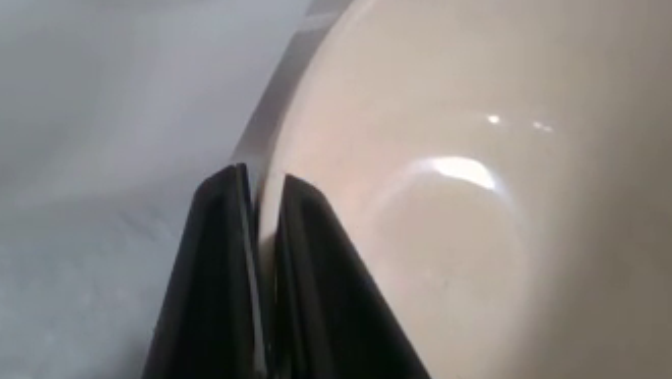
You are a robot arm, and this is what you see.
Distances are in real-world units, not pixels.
distance the spot at (644, 239) to the spot at (414, 19) ... 9.0 cm
distant one of the spot at (414, 19), the spot at (51, 13) ... the spot at (51, 13)
the spot at (424, 288)–the spot at (102, 188) distance ... 49.1 cm
